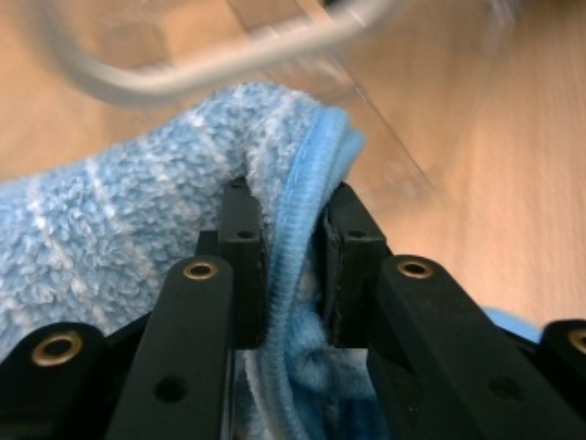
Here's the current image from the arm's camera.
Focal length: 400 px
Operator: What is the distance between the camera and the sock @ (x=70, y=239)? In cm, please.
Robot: 10.0 centimeters
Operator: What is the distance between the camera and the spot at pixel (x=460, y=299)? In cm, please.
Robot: 7.0 centimeters
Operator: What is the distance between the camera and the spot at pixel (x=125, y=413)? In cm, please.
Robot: 4.6 centimeters
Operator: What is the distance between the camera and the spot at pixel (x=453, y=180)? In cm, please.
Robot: 18.1 centimeters
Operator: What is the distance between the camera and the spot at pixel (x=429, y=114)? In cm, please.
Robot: 20.4 centimeters
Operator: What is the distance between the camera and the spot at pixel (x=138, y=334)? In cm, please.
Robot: 7.2 centimeters
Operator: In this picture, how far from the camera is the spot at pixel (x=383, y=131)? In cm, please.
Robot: 20.1 centimeters
